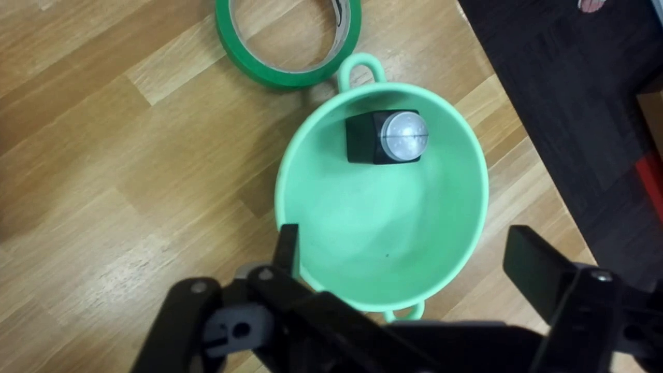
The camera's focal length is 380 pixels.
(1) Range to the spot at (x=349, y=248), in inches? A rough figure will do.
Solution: 12 in.
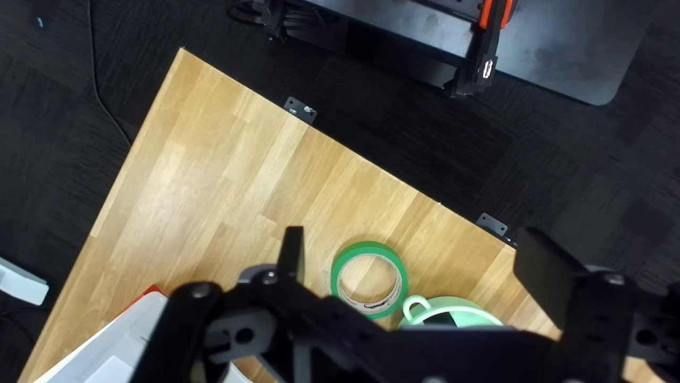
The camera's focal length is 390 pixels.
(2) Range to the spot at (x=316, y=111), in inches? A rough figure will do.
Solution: 49 in.
